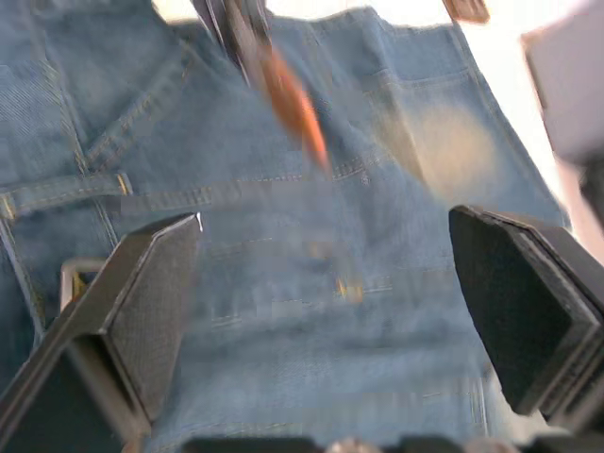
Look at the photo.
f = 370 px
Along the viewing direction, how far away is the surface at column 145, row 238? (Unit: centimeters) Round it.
8 centimeters.
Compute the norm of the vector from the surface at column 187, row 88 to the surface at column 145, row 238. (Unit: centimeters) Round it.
20 centimeters.
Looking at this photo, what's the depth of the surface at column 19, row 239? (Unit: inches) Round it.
7 inches.
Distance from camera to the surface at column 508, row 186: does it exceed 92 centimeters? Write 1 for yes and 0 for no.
0
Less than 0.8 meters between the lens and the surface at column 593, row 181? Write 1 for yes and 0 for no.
1
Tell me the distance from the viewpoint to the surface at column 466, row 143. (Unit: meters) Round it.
0.38 meters.
